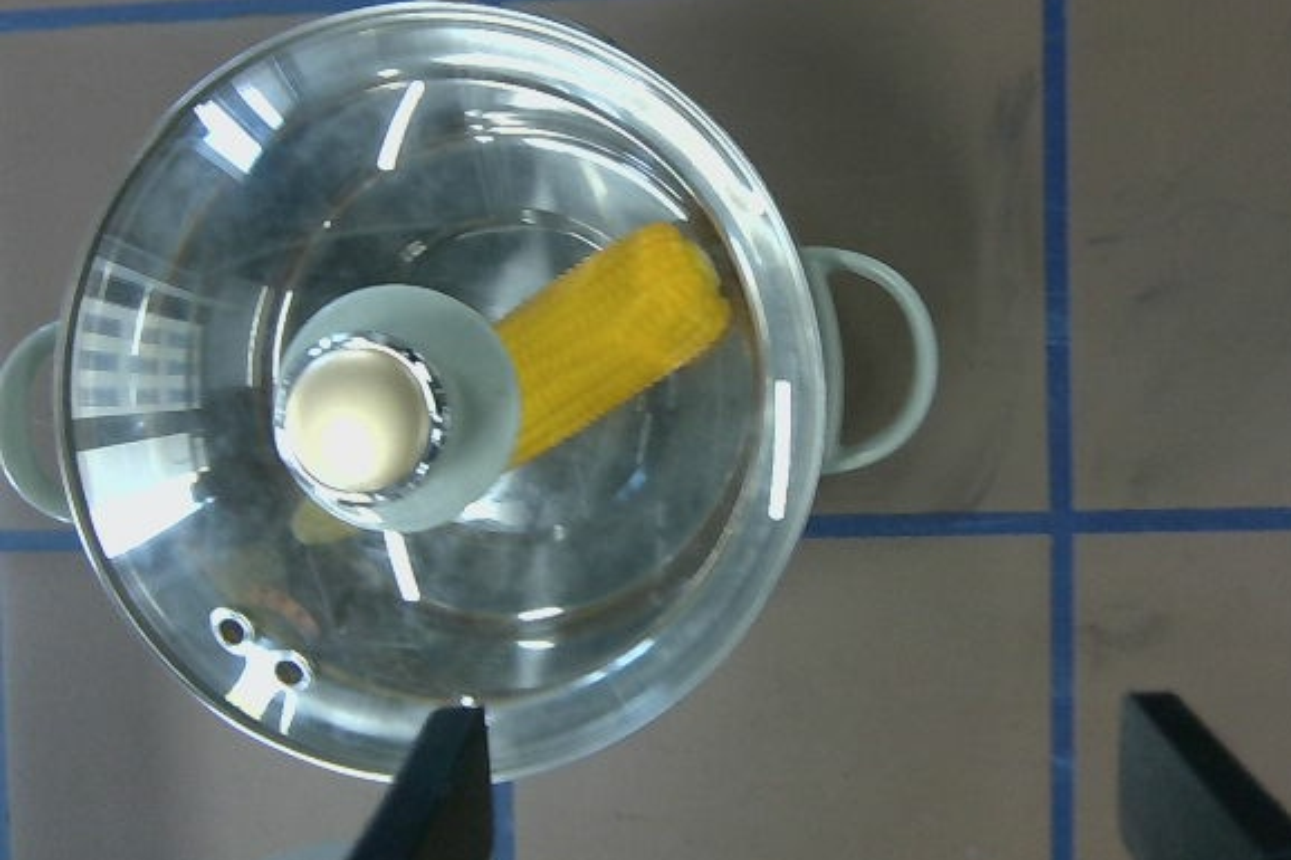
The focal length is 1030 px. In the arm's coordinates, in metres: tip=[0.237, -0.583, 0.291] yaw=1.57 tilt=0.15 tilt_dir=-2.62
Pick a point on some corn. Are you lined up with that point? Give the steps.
Corn: pixel (637, 311)
Going straight down, the gripper lands at: (801, 553)
Offset right in the image: about -0.054 m
Offset up in the image: about 0.076 m
Image right, in the arm's axes = (cos(yaw), sin(yaw)) = (cos(1.57), sin(1.57)) = (0.001, 1.000)
Image up, in the arm's axes = (-sin(yaw), cos(yaw)) = (-1.000, 0.001)
Move = offset right * image right + offset up * image up = -0.054 * (0.001, 1.000) + 0.076 * (-1.000, 0.001) = (-0.076, -0.054) m
Goal = tip + move = (0.237, -0.583) + (-0.076, -0.054) = (0.161, -0.637) m
Length of the move = sqrt((-0.076)^2 + (-0.054)^2) = 0.093 m
Lined up (within 0.02 m)? 0.093 >= 0.02, so no
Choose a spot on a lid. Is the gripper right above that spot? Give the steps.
Lid: pixel (450, 150)
Going straight down, the gripper lands at: (801, 553)
Offset right in the image: about -0.129 m
Offset up in the image: about 0.140 m
Image right, in the arm's axes = (cos(yaw), sin(yaw)) = (cos(1.57), sin(1.57)) = (0.001, 1.000)
Image up, in the arm's axes = (-sin(yaw), cos(yaw)) = (-1.000, 0.001)
Move = offset right * image right + offset up * image up = -0.129 * (0.001, 1.000) + 0.140 * (-1.000, 0.001) = (-0.140, -0.129) m
Goal = tip + move = (0.237, -0.583) + (-0.140, -0.129) = (0.097, -0.712) m
Length of the move = sqrt((-0.140)^2 + (-0.129)^2) = 0.190 m
Lined up (within 0.02 m)? 0.190 >= 0.02, so no
